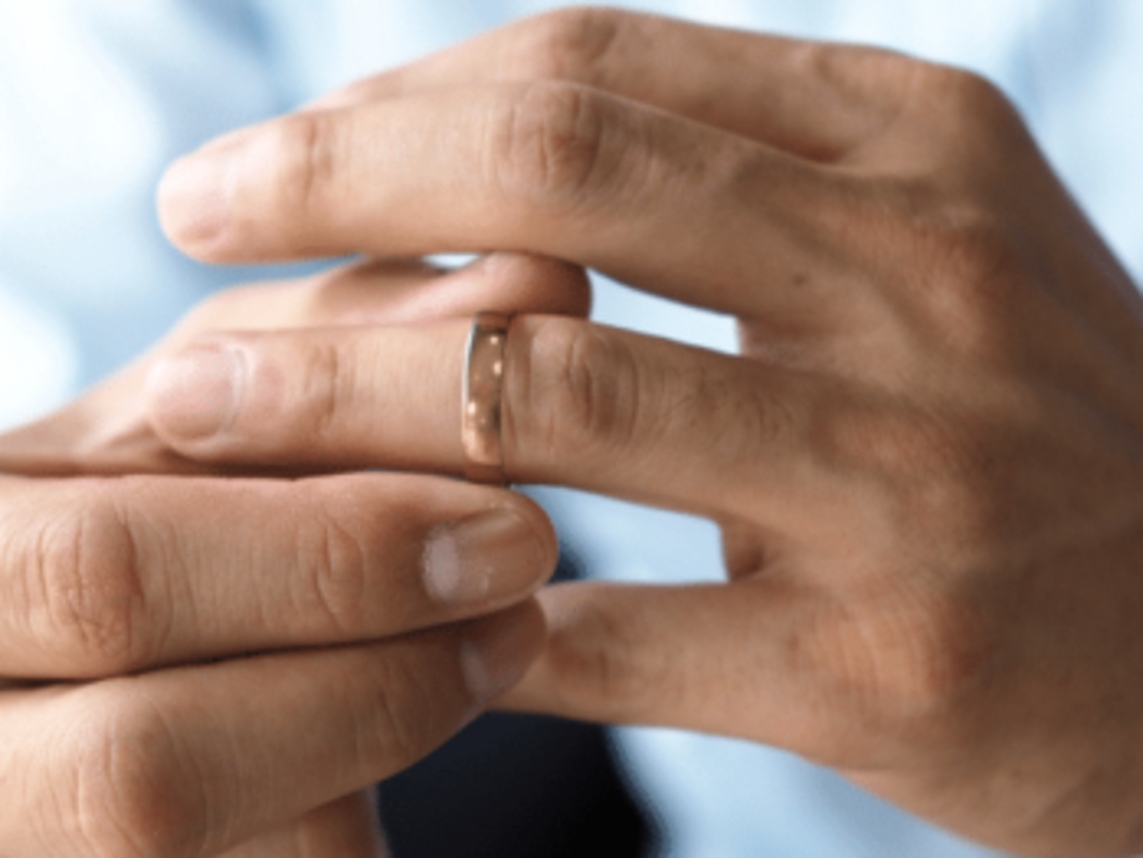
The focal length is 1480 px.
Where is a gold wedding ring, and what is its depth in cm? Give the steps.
Location: (483, 397)
Edges: (483, 483), (489, 312)
Apparent span = sqrt((489 - 483)^2 + (483 - 312)^2) = 171 px
Actual span: about 2.1 cm
Distance = focal length * actual span / apparent span = 1480 * 2.1 / 171 = 18.2 cm
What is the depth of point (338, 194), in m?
0.19
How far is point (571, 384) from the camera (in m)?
0.18
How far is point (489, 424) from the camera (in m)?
0.18
